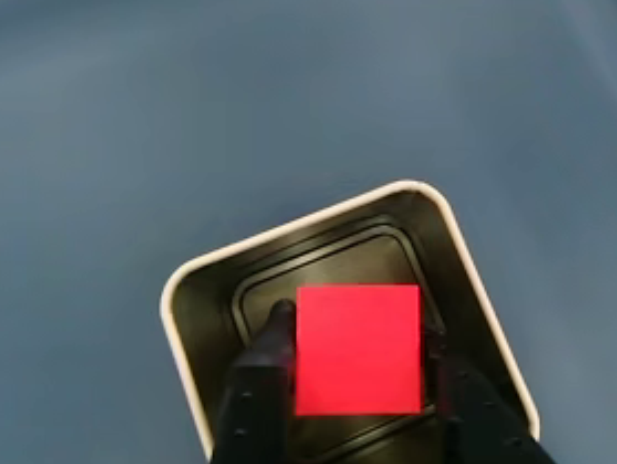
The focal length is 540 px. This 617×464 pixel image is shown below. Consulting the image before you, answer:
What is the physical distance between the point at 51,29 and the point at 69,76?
1.9cm

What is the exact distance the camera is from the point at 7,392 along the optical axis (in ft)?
0.675

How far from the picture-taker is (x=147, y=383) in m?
0.205

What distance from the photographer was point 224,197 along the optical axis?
208 mm

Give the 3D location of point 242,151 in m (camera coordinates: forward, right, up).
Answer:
(0.211, -0.024, 0.031)

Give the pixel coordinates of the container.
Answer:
[200,306]

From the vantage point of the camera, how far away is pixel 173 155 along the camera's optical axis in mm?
212

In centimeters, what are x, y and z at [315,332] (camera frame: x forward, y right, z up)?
(15.0, 0.2, -2.7)

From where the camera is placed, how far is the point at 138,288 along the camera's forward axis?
0.207m

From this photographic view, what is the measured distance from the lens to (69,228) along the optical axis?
210mm

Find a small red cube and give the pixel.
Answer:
(354, 350)

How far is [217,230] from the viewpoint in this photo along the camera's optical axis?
207mm

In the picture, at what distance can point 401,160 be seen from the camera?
0.209 meters
